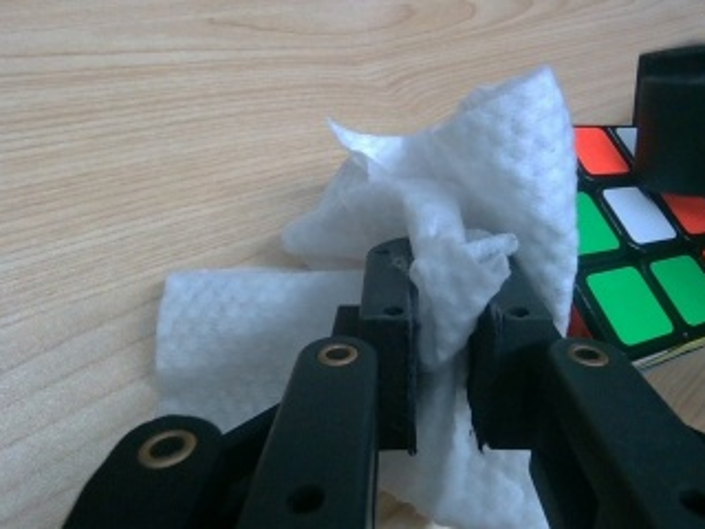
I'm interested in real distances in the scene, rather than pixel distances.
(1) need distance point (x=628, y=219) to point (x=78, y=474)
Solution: 14.8cm.
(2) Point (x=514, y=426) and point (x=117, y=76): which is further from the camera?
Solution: Point (x=117, y=76).
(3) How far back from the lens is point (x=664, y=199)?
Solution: 13.9cm.
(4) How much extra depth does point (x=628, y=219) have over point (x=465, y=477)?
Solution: 5.4cm.
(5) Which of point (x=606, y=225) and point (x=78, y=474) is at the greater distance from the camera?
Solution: Point (x=606, y=225).
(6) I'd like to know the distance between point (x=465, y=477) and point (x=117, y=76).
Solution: 15.4cm.
